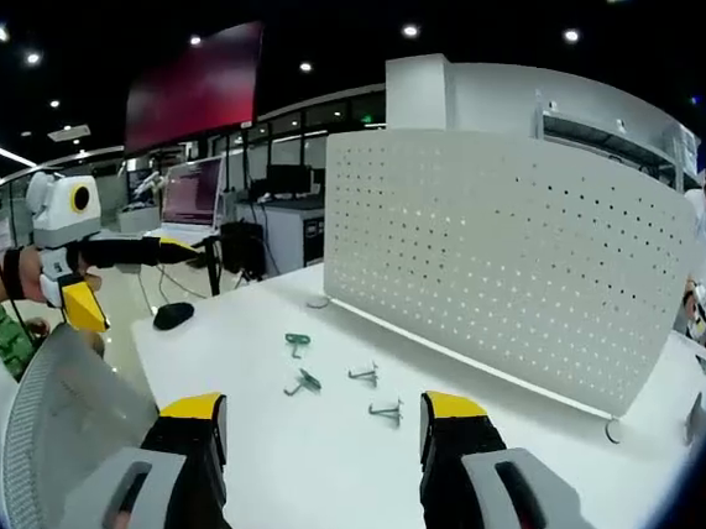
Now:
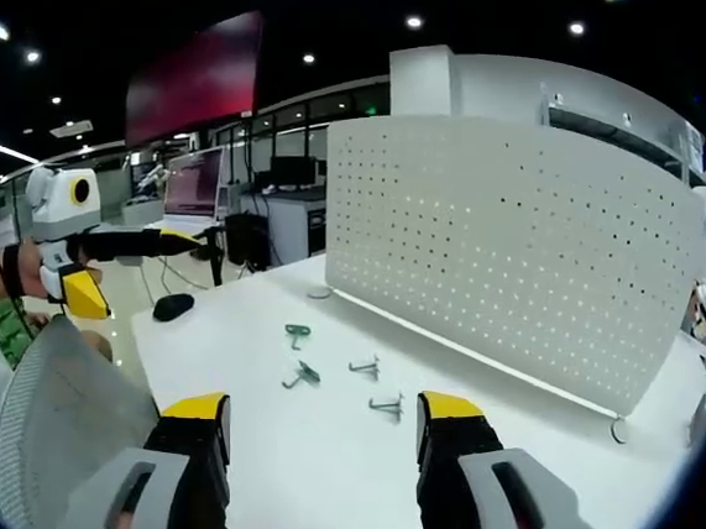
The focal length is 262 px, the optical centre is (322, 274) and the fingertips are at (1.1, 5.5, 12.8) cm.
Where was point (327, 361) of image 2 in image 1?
[326, 369]
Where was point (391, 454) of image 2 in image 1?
[390, 459]
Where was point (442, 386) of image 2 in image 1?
[440, 390]
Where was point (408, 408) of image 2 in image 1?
[408, 411]
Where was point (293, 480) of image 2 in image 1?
[296, 484]
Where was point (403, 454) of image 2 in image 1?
[403, 457]
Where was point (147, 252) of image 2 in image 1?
[146, 260]
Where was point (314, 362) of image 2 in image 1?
[315, 370]
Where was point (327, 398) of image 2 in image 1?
[327, 405]
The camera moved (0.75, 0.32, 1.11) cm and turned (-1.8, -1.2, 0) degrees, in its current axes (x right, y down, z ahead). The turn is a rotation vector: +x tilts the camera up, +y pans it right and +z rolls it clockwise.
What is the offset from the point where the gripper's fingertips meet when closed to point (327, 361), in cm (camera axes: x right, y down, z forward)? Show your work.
Match in image 1: (326, 369)
Lens distortion: small
Corrected for the turn = (326, 369) rotated by (1.8, 1.2, 0) degrees = (331, 360)
Disparity in x = 331 - 327 = 4 px, too small to triangulate
Estimated depth ≈ 38.0 cm
Right of the camera ≈ 0.7 cm
Down from the camera ≈ 13.2 cm
Offset = (right, down, depth) - fingertips = (0.7, 13.2, 38.0) - (1.1, 5.5, 12.8) = (-0.4, 7.7, 25.2) cm
Between the fingers? no
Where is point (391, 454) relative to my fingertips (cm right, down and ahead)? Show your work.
Match in image 1: (390, 459)
Lens distortion: too large to triangulate
Estimated depth ≈ 22.9 cm
Right of the camera ≈ 7.5 cm
Down from the camera ≈ 19.7 cm
Offset = (right, down, depth) - fingertips = (7.5, 19.7, 22.9) - (1.1, 5.5, 12.8) = (6.4, 14.2, 10.1) cm
Between the fingers? no
